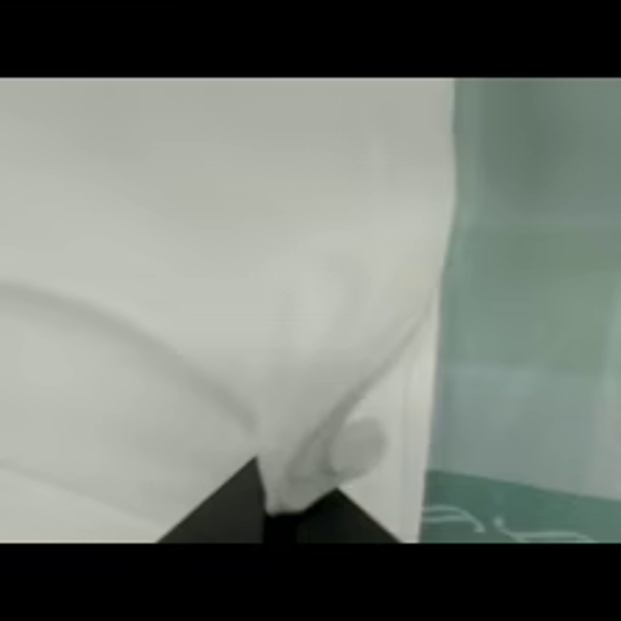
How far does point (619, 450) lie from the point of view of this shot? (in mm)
From the viewpoint of this photo, point (619, 450) is 185 mm away.
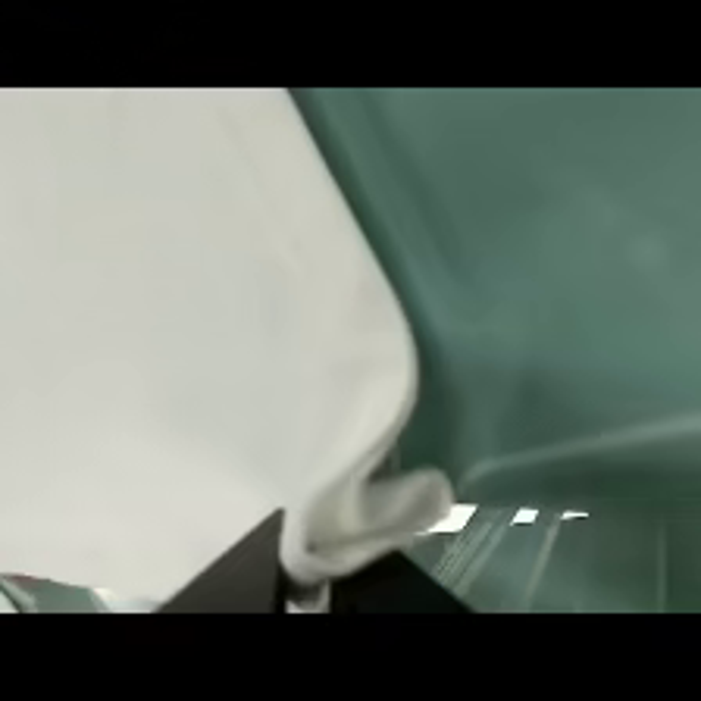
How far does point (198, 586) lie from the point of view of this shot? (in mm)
From the viewpoint of this photo, point (198, 586) is 141 mm away.
